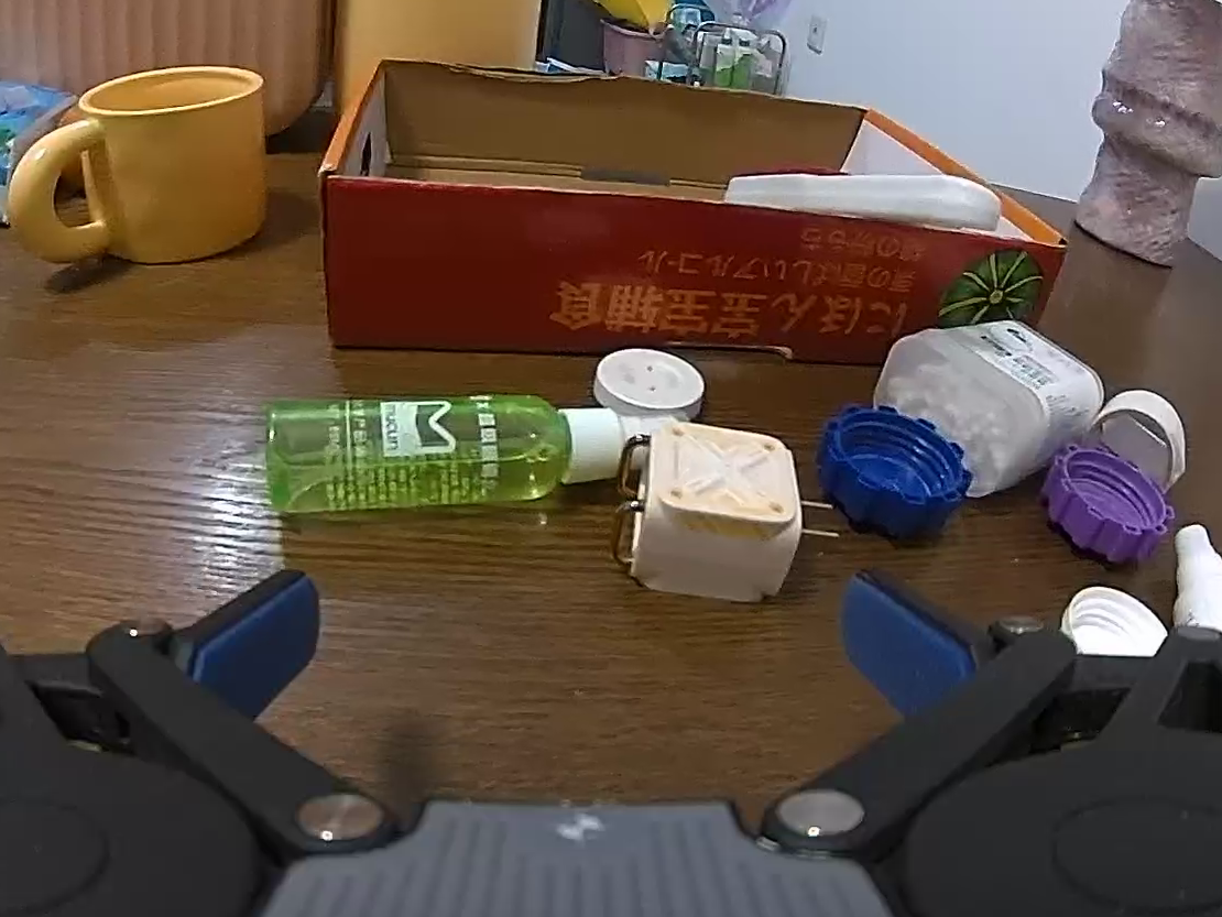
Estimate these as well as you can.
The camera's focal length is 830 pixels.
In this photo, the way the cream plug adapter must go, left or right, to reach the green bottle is left.
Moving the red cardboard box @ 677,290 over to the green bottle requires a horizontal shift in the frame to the left.
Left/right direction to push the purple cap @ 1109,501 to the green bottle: left.
